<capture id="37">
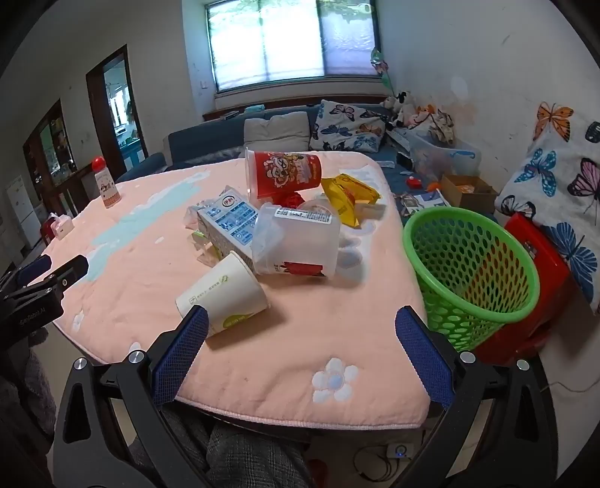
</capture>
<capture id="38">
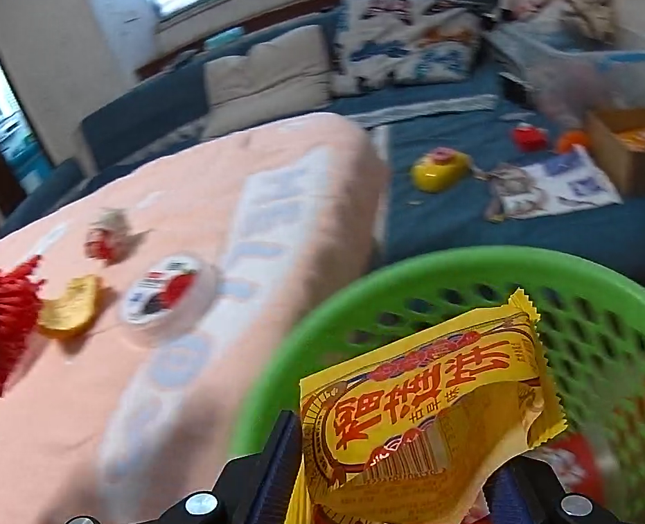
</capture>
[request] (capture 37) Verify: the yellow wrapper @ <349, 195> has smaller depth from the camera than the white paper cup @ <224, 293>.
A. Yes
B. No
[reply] B
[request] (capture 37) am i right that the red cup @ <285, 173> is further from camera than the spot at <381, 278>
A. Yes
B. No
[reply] A
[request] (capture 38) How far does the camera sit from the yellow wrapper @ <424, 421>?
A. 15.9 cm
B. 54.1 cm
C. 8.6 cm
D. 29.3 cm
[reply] C
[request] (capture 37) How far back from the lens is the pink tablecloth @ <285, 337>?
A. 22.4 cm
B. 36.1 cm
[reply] A
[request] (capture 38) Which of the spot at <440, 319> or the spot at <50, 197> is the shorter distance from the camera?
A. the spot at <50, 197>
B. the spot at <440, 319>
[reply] B
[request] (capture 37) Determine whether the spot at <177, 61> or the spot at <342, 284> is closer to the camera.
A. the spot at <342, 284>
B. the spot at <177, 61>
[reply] A
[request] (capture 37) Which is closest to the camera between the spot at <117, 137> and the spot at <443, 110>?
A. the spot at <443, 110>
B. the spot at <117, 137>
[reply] A
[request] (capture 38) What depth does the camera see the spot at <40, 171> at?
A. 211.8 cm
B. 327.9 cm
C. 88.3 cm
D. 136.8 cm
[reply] B
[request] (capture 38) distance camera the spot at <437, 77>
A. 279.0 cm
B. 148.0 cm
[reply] B
